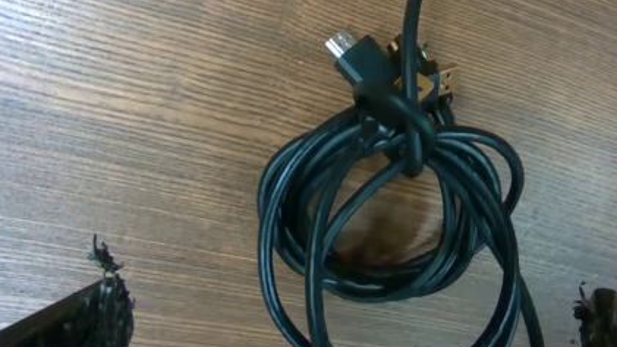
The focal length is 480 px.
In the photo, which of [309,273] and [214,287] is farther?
[214,287]

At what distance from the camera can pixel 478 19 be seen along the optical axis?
0.22 meters

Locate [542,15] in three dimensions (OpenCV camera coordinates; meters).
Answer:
(0.118, -0.080, 0.223)

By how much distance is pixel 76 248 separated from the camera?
22.3 centimetres

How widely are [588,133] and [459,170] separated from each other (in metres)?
0.11

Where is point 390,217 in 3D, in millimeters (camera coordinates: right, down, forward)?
(41, 22, 237)

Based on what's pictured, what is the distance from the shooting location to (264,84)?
21.6 cm

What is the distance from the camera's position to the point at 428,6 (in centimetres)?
21.6

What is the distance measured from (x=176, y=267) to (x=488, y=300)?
16.2 cm

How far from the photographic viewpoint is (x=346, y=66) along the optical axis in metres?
0.21

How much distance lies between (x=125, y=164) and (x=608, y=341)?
19.3 cm

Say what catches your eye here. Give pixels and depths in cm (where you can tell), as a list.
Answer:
- cables (393, 220)
- wooden counter (71, 95): 20.9 cm

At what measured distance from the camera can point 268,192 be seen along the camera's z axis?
19.6cm

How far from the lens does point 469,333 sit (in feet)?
0.84

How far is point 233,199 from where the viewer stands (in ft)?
0.74

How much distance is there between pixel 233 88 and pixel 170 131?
0.03 metres

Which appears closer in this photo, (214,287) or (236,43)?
(236,43)

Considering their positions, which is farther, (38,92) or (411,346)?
(411,346)
